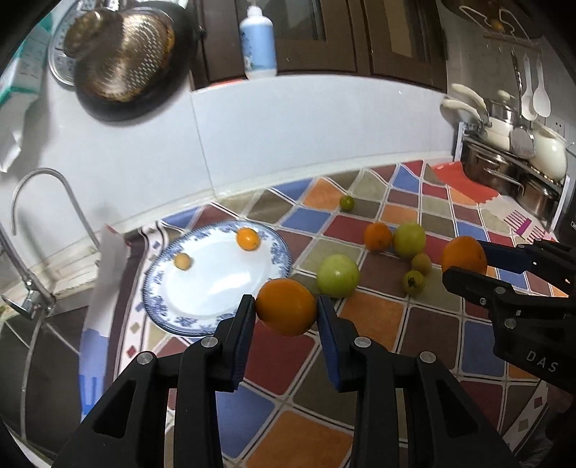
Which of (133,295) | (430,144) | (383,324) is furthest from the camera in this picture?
(430,144)

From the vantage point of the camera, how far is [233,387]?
61 millimetres

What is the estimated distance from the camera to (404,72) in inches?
15.79

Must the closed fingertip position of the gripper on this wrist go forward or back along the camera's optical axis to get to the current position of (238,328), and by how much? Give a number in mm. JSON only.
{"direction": "back", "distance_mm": 47}

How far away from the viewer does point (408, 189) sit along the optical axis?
1.432 feet

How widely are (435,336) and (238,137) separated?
41.1cm

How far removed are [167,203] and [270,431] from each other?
1.293ft

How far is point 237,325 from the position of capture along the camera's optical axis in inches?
3.35

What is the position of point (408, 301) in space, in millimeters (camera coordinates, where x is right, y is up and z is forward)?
(143, -66, 223)

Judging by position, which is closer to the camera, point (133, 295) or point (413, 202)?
point (133, 295)

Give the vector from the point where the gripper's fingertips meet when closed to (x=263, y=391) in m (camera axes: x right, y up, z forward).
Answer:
(-0.019, -0.098, 0.037)

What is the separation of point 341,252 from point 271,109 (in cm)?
27.2

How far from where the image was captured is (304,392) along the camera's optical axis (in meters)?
0.16

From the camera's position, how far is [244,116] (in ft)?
1.09

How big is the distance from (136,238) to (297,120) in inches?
14.77

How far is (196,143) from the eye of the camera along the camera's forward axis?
12.99 inches

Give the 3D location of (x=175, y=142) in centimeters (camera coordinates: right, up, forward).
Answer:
(-18.7, 17.5, 31.5)

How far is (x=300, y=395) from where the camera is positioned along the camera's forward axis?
162mm

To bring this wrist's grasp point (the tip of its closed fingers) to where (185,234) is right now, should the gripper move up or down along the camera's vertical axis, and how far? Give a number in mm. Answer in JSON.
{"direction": "up", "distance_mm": 52}

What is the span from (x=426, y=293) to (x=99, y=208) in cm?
56.1

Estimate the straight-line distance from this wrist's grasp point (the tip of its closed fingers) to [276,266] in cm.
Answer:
15.1

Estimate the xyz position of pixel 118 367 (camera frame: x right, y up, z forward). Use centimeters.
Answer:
(-20.4, -15.0, 18.1)

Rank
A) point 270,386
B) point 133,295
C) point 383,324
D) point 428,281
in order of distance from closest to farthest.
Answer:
1. point 270,386
2. point 383,324
3. point 428,281
4. point 133,295

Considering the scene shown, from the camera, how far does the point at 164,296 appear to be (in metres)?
0.26

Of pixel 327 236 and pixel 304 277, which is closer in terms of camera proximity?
pixel 304 277

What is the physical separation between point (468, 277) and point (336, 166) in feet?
1.25

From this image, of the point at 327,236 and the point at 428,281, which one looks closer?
the point at 428,281
